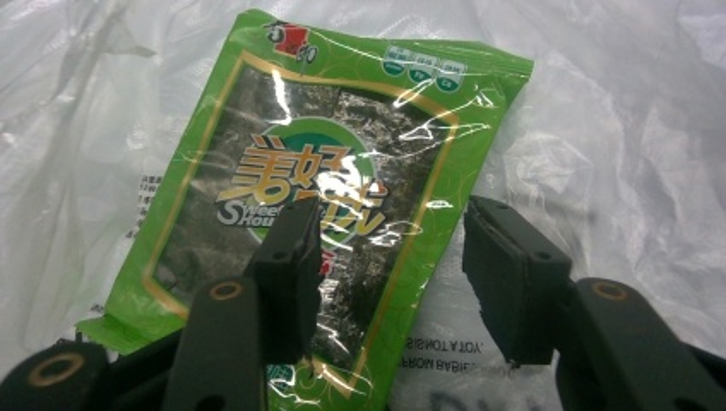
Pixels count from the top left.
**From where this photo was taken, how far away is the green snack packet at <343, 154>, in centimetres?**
The depth is 12.8 centimetres.

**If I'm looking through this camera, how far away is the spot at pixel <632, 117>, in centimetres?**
12.3 centimetres.

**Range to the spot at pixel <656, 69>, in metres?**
I'd say 0.121 metres.

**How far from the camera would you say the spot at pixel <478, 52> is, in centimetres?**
Around 13.0 centimetres.

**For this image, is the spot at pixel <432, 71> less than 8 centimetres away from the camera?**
no

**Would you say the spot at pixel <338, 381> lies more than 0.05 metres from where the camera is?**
yes

